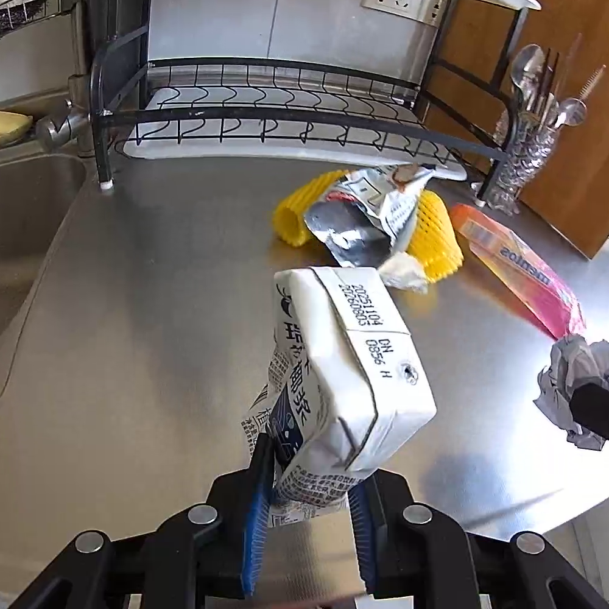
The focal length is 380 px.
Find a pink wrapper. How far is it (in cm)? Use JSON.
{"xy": [528, 277], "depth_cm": 28.5}
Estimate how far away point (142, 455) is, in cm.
16.7
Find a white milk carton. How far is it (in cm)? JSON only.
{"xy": [346, 395], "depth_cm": 7.4}
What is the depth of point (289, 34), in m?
0.389
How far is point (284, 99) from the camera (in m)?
0.395
